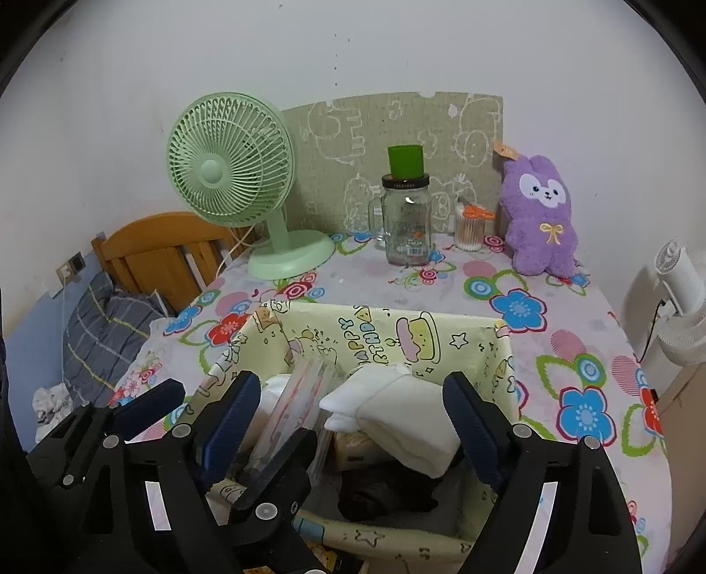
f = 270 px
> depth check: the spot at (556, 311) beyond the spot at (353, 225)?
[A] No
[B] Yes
A
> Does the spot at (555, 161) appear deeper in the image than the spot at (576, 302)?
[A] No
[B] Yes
B
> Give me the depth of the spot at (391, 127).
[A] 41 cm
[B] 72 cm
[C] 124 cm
A
